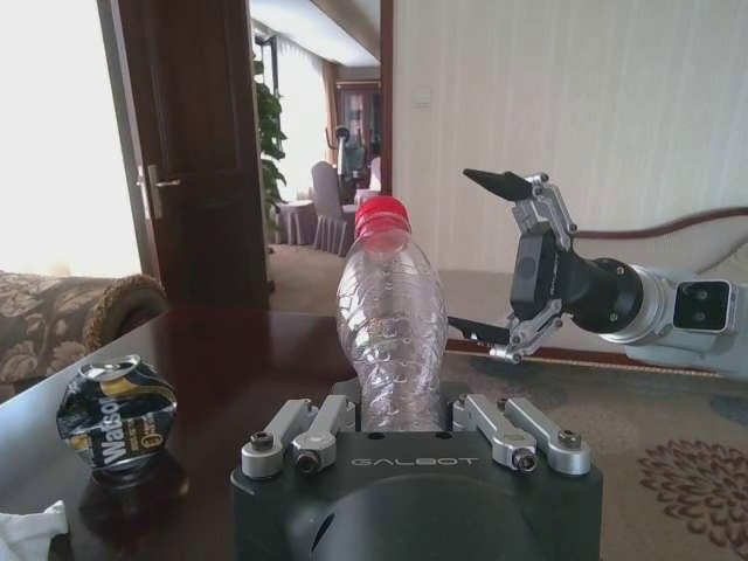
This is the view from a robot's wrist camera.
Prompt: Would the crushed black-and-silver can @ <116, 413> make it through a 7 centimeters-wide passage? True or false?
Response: false

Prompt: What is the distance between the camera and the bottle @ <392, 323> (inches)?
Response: Approximately 7.5 inches.

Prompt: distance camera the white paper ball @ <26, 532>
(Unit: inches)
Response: Roughly 13.3 inches from the viewpoint.

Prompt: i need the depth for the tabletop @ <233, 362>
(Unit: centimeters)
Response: Estimated at 66.7 centimeters.

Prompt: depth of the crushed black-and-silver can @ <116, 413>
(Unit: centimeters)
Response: That's 43.9 centimeters.

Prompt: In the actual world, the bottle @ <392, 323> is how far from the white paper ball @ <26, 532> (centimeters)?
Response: Somewhere around 34.6 centimeters.

